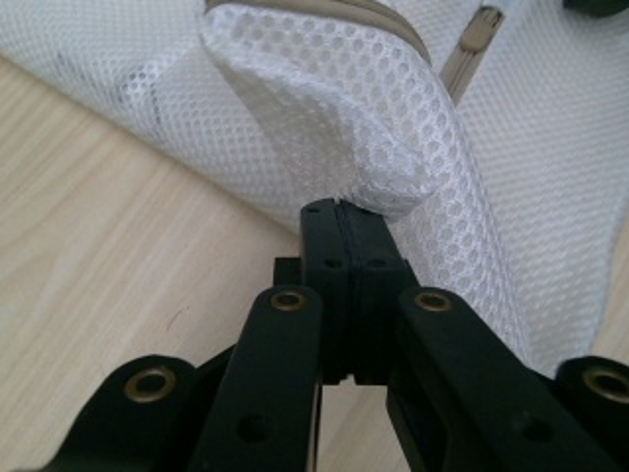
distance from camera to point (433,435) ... 6.9 centimetres
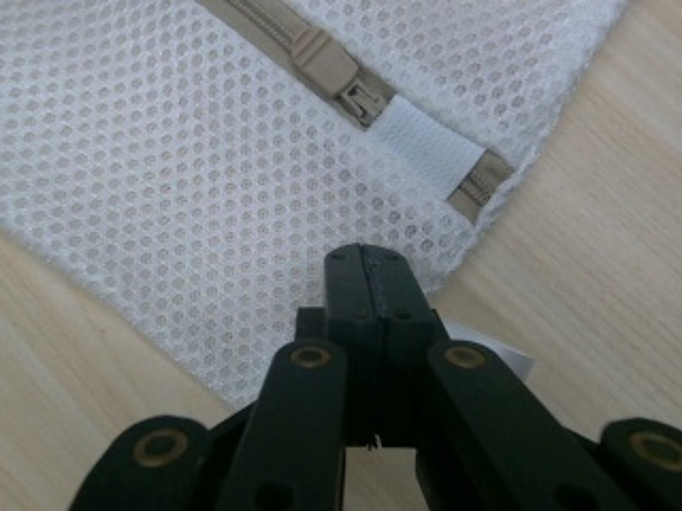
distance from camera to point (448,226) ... 11.2 centimetres
